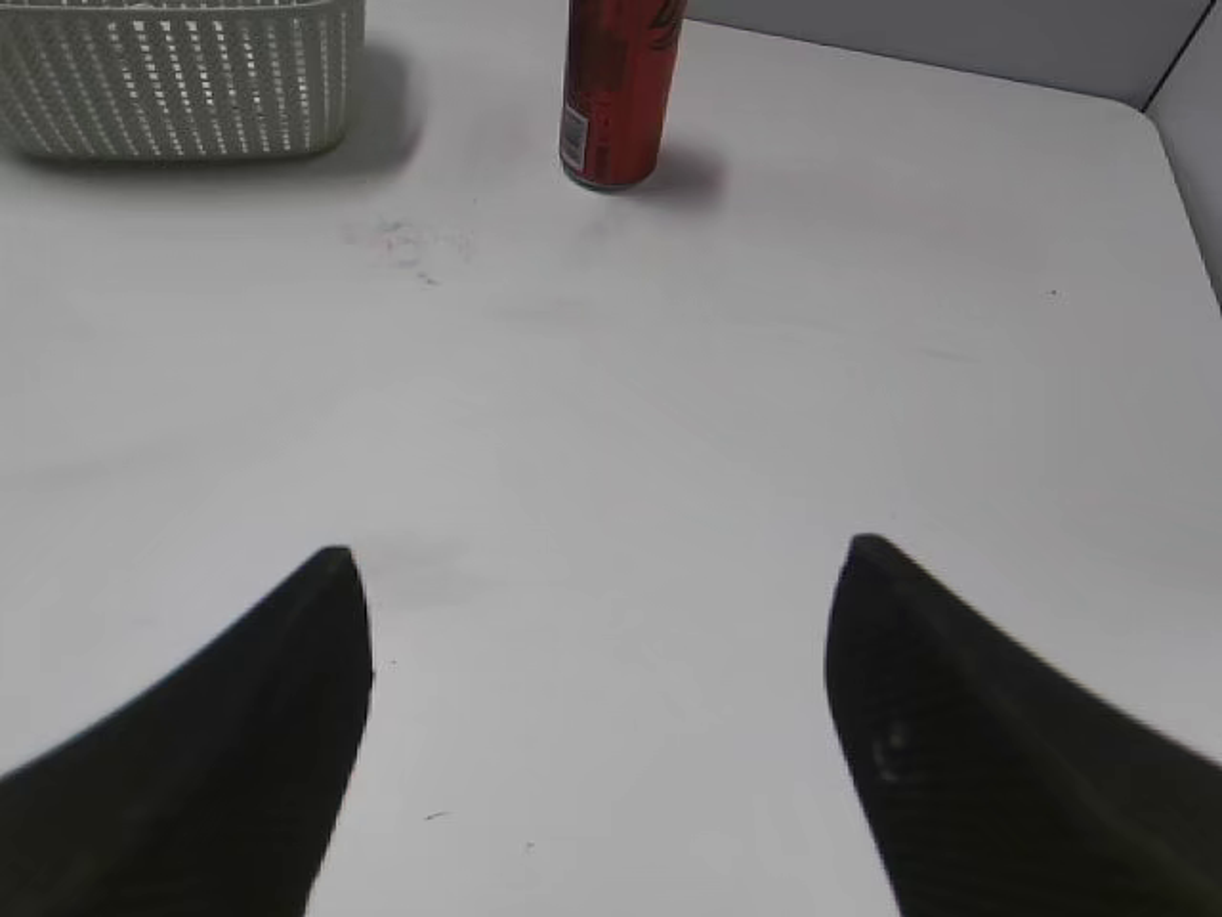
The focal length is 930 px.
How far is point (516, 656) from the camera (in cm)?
33.6
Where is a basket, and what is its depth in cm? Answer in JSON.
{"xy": [182, 79], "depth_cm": 43.4}
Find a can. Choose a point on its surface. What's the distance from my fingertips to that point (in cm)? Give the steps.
Where the fingertips would meet: pixel (605, 620), depth ~ 12.1 cm
Can: pixel (615, 86), depth ~ 45.7 cm
Forward = object depth - fingertip depth = 45.7 - 12.1 = 33.6 cm
Right of the fingertips ~ 0.2 cm
Down from the fingertips ~ -18.9 cm
Straight-line distance = sqrt(forward**2 + right**2 + down**2) = sqrt(33.6**2 + 0.2**2 + (-18.9)**2) = 38.6 cm
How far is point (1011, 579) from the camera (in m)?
0.377
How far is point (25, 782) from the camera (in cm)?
7.1
